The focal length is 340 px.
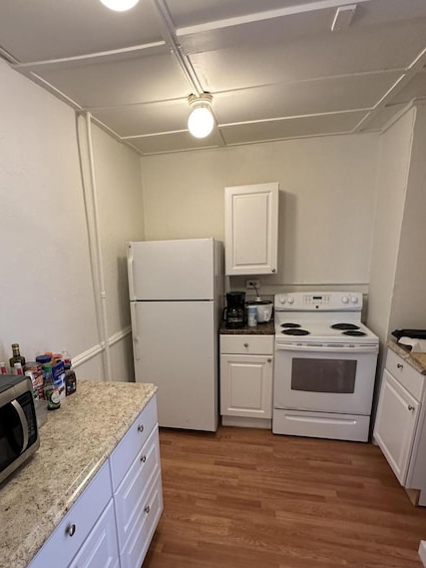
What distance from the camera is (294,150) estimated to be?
121 inches

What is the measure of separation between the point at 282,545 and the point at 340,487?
64cm

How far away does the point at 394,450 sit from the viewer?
216cm

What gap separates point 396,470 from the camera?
6.88 ft

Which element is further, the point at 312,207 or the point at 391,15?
the point at 312,207

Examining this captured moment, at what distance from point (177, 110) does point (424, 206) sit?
169 centimetres

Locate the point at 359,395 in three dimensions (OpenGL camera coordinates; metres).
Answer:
(1.06, -0.85, -2.54)

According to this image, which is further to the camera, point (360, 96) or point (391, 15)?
point (360, 96)

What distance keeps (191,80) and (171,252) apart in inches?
41.1

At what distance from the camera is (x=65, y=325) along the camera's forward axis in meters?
1.85

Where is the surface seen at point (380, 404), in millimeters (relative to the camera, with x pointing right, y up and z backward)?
(1178, -886, -2474)

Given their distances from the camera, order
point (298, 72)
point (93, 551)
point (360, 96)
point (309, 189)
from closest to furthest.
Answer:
point (93, 551) < point (298, 72) < point (360, 96) < point (309, 189)

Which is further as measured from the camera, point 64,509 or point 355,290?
point 355,290

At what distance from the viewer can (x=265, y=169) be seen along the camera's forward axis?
3103 millimetres

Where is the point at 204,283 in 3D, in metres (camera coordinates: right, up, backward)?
(-0.08, -0.02, -2.54)

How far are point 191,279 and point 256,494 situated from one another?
4.97 feet

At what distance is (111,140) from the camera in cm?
263

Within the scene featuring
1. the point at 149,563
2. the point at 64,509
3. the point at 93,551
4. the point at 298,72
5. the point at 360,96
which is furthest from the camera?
the point at 360,96

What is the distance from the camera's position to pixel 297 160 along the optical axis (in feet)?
10.1

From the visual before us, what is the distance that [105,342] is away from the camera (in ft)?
7.54

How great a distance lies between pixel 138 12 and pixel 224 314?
2.03m

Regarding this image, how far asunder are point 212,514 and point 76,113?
249 cm

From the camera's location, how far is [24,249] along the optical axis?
1.55 m
